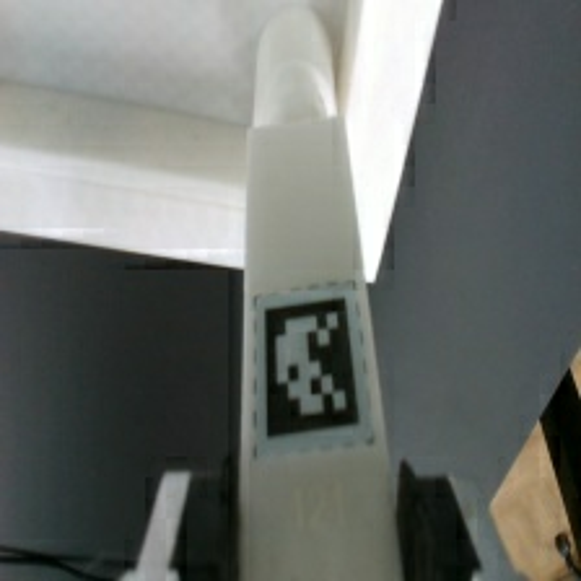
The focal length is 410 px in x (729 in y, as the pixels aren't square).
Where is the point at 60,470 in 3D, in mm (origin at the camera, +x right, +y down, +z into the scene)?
(-179, 80, 315)

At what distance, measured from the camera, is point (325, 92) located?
0.500ft

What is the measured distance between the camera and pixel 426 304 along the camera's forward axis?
0.247m

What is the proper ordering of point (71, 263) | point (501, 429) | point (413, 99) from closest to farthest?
1. point (413, 99)
2. point (71, 263)
3. point (501, 429)

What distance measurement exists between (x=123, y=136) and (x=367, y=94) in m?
0.102

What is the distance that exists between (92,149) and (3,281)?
106mm

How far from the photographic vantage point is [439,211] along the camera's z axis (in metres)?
0.218

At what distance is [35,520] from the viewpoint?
345 mm

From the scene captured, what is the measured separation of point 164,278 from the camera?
233mm

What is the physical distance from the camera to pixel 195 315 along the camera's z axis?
0.807 ft

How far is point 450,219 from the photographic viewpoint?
0.220m

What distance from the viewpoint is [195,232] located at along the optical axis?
0.182m

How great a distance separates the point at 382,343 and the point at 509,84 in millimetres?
112

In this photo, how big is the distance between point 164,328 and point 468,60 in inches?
7.26

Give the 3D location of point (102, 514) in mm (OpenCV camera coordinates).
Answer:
(-161, 108, 344)

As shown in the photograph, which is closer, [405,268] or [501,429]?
[405,268]

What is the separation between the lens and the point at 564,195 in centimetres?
21.5

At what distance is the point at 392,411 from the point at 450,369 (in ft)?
0.140

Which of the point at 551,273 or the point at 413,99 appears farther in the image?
the point at 551,273

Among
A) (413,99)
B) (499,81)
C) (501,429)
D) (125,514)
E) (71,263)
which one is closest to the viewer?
(413,99)

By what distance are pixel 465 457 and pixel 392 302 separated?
5.01 inches

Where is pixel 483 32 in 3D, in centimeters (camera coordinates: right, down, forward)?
(8.1, -6.1, 17.7)
